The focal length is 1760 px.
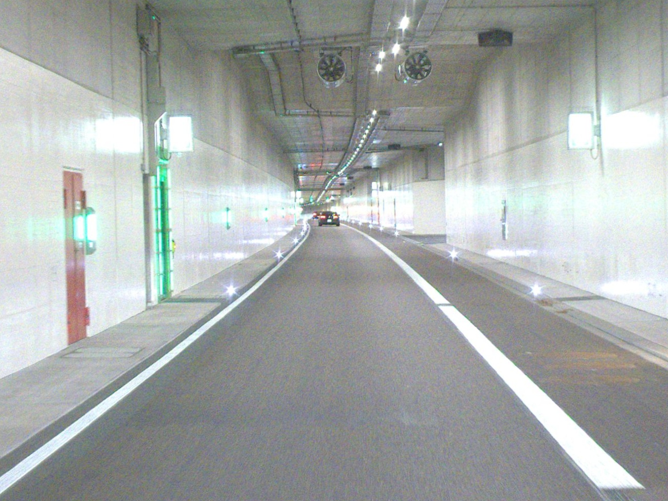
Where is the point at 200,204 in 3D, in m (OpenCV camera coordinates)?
(-2.59, -0.88, 34.27)

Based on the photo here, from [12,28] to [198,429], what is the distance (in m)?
5.20

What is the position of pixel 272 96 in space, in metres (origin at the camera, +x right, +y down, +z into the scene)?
(-2.06, -5.12, 59.00)

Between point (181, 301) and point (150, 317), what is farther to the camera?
point (181, 301)

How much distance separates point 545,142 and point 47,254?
24.9 meters

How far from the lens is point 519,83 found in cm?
4815

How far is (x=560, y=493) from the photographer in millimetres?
9741

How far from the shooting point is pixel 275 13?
100ft

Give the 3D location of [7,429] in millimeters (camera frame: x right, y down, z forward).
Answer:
(-2266, 1234, 12299)

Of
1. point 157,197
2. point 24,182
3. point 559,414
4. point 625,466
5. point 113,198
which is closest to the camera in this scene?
point 625,466

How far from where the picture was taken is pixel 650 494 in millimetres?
9648

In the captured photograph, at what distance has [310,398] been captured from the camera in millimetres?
14601

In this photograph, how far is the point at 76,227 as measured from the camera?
1951cm

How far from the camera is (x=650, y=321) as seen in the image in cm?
2353

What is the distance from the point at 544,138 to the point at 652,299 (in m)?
16.0

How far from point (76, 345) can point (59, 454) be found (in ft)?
27.3

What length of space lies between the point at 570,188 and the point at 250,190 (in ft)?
49.5

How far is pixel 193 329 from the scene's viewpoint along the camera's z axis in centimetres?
2250

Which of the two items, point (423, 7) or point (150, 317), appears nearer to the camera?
point (150, 317)

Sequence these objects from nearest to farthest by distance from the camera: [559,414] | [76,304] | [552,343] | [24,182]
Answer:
[559,414] → [24,182] → [76,304] → [552,343]

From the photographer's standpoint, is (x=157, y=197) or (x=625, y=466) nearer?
(x=625, y=466)

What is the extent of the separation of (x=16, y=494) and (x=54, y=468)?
91cm

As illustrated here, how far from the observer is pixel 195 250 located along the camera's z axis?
32.8 m
